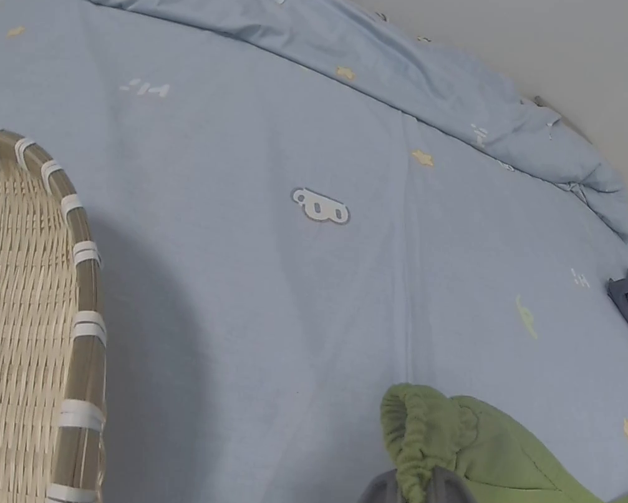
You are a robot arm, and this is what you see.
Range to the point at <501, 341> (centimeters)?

25.6 cm.

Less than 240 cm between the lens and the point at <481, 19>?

Yep.

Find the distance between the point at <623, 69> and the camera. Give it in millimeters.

971 mm.

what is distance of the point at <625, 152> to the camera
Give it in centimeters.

97.5 cm.

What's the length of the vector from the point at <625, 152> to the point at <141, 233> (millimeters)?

1670 mm.

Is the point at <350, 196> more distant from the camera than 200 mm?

Yep.

